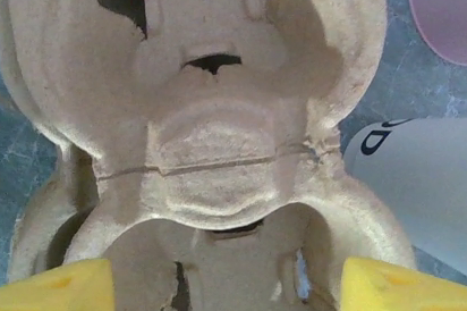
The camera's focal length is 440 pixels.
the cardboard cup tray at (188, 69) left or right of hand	left
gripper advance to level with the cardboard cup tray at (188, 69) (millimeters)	81
